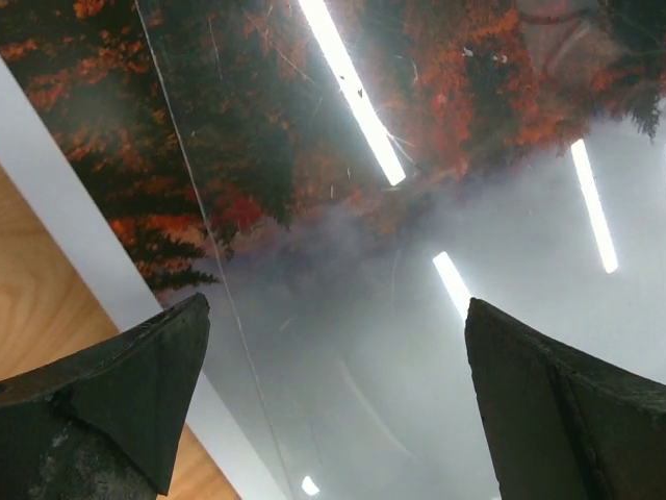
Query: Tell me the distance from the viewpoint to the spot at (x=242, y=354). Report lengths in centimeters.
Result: 18.6 centimeters
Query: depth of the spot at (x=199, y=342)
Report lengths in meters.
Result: 0.140 meters
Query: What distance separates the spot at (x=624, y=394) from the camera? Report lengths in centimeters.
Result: 7.3 centimeters
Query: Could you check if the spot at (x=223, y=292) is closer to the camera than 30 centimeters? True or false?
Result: true
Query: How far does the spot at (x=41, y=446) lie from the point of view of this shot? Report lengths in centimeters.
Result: 6.6 centimeters
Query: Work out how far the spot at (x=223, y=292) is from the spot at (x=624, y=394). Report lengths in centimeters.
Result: 13.7 centimeters
